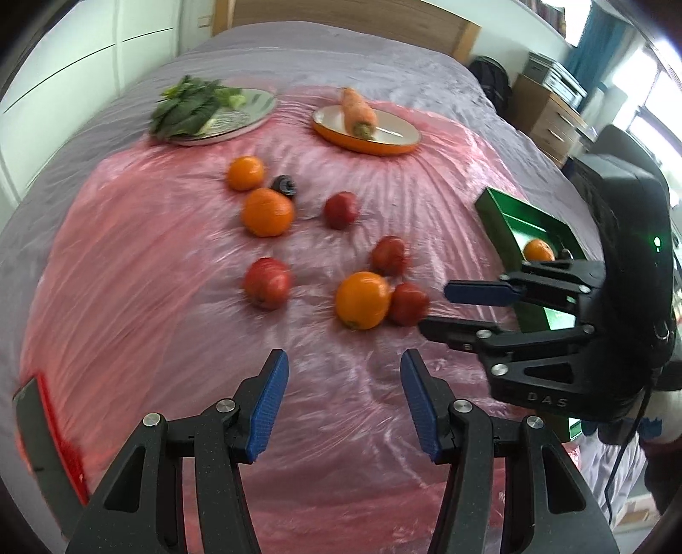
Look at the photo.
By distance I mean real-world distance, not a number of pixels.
Between the spot at (224,130) and the spot at (428,151), how far is it? A rough figure will do.
=> 299 mm.
Quick one: the spot at (292,258) nearer the lens than the spot at (513,221)? Return a boolean.
=> True
nearer the camera? the spot at (224,130) or the spot at (141,226)
=> The spot at (141,226).
How far does the camera sit from the spot at (333,212)? A rough figure will do.
=> 222 mm.
What is the direct line distance between the spot at (292,258) and the spot at (513,221)? A rough figure will do.
=> 309 mm.
Range to the spot at (415,172)? A rough figure will do.
=> 298 mm.
